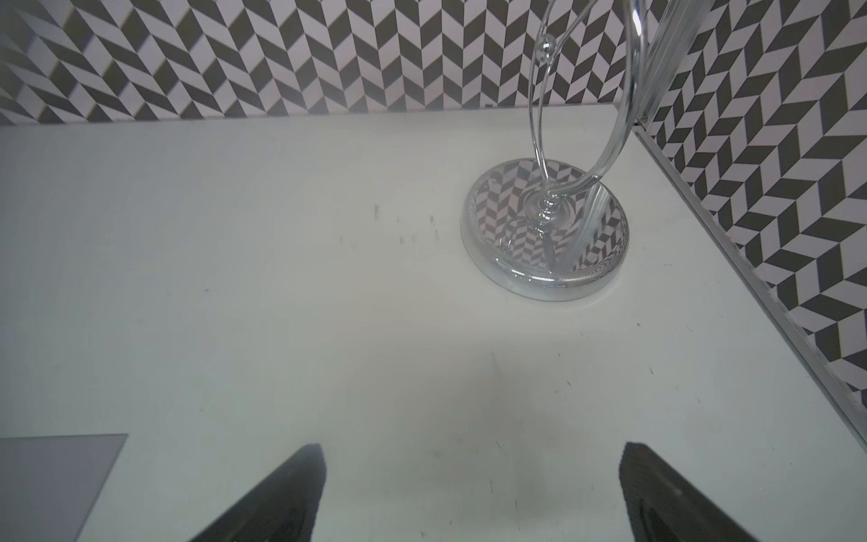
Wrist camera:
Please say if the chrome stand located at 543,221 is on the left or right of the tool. Right
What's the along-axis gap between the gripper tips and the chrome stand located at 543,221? About 210 millimeters
